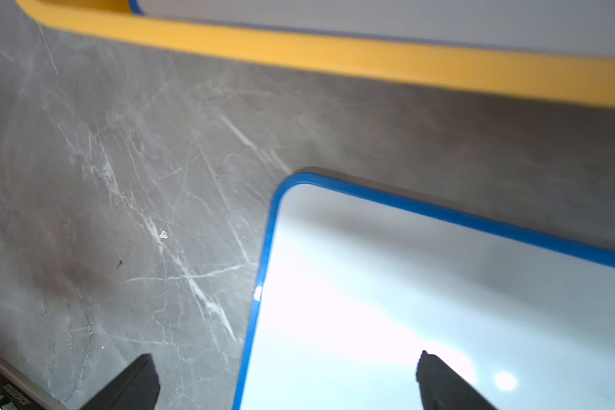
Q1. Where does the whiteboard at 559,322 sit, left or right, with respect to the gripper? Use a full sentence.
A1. Relative to my fingers, the whiteboard at 559,322 is on my right.

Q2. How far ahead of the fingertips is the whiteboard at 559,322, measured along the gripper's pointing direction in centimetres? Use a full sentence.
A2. The axial distance from the jaws to the whiteboard at 559,322 is 2.7 cm.

